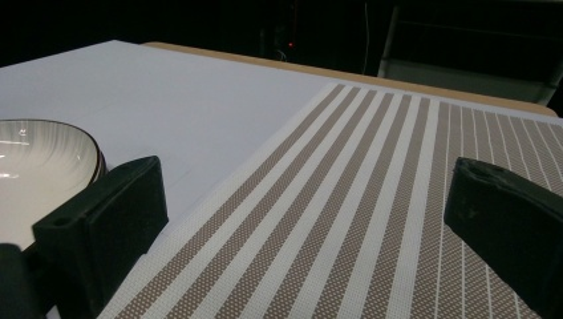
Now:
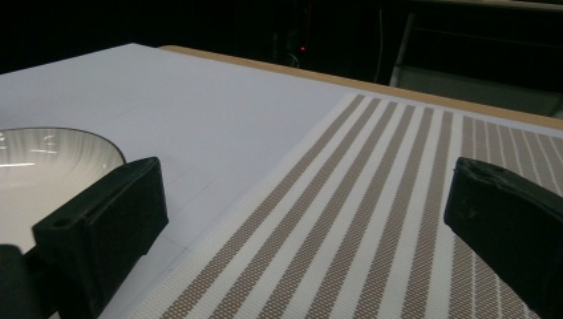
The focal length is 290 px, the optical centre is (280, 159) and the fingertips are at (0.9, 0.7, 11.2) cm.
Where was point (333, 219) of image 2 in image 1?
[302, 212]
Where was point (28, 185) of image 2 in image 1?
[2, 177]
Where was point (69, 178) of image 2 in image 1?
[44, 169]
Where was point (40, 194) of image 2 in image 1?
[14, 186]
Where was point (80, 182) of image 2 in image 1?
[54, 173]
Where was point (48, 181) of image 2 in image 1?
[23, 173]
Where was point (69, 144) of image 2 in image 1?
[43, 135]
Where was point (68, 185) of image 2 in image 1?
[43, 176]
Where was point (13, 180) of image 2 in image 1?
out of view
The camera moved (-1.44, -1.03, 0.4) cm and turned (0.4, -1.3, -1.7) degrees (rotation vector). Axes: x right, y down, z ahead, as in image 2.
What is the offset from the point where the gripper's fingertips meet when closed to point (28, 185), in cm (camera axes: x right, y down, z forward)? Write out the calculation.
Match in image 1: (2, 177)
Lens distortion: small
With the camera's turn undone = (2, 177) rotated by (-0.4, 1.3, 1.7) degrees = (14, 171)
Parallax in x = 14 - 28 = -14 px
Pixels from centre = 14 - 280 = -266 px
Depth = (focal length * move right - pixels from centre * move ahead) / parallax = (290 * (-1.44) - (-266) * 0.4) / (-14) = (-417.6 - (-106.4)) / (-14) = -311.2 / (-14) = 22.2 cm
Right of the camera ~ -19.6 cm
Down from the camera ~ 2.0 cm
From the fingertips = (right, down, depth) - fingertips = (-19.6, 2.0, 22.2) - (0.9, 0.7, 11.2) = (-20.5, 1.3, 11.0) cm
Between the fingers? no
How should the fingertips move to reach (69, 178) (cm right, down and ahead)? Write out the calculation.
Match in image 1: (44, 169)
Lens distortion: small
With the camera's turn undone = (44, 169) rotated by (-0.4, 1.3, 1.7) degrees = (54, 164)
Parallax in x = 54 - 69 = -15 px
Pixels from centre = 54 - 280 = -226 px
Depth = (focal length * move right - pixels from centre * move ahead) / parallax = (290 * (-1.44) - (-226) * 0.4) / (-15) = (-417.6 - (-90.4)) / (-15) = -327.2 / (-15) = 21.8 cm
Right of the camera ~ -16.1 cm
Down from the camera ~ 1.5 cm
From the fingertips = (right, down, depth) - fingertips = (-16.1, 1.5, 21.8) - (0.9, 0.7, 11.2) = (-17.0, 0.8, 10.6) cm
Between the fingers? no
